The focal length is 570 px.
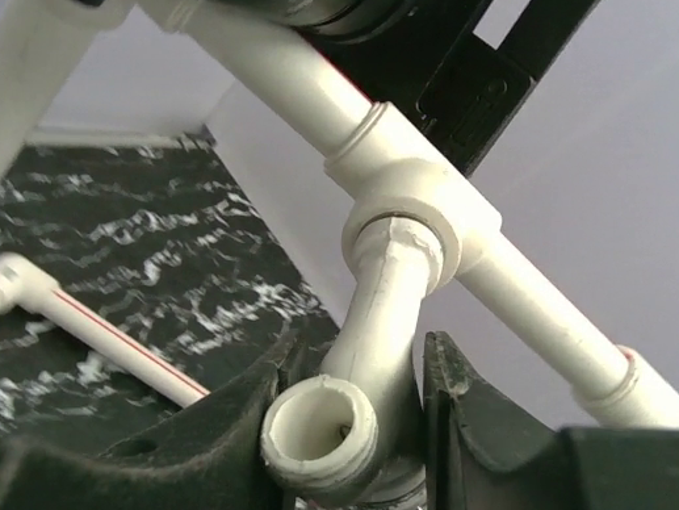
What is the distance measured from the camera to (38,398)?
0.469m

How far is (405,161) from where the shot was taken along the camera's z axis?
18.6cm

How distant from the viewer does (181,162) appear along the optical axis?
31.31 inches

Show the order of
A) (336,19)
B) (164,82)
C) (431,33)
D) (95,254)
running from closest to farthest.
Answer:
(336,19)
(431,33)
(95,254)
(164,82)

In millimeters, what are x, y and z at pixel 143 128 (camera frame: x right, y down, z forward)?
(-272, -177, 832)

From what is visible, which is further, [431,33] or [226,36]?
[431,33]

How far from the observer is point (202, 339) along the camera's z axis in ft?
2.030

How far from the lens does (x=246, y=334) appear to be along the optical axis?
2.193 ft

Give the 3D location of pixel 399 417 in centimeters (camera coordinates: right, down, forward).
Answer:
(1.3, 3.5, 12.0)

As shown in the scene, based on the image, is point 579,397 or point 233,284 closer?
point 579,397

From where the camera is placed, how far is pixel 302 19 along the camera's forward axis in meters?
0.164

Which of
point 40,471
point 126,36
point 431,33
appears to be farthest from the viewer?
point 126,36

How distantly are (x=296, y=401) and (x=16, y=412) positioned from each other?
1.416 ft

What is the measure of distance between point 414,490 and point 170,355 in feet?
1.616

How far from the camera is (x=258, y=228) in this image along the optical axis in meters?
0.818

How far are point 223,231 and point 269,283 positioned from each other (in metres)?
0.089

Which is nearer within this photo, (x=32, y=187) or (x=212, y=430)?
(x=212, y=430)

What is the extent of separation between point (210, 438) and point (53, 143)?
26.18 inches

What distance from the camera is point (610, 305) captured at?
25.66 inches

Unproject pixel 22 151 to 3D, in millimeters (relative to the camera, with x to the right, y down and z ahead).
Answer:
(-324, -105, 619)

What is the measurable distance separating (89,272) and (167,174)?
217 mm

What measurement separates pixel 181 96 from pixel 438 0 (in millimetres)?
687

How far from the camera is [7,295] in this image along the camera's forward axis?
0.476 meters
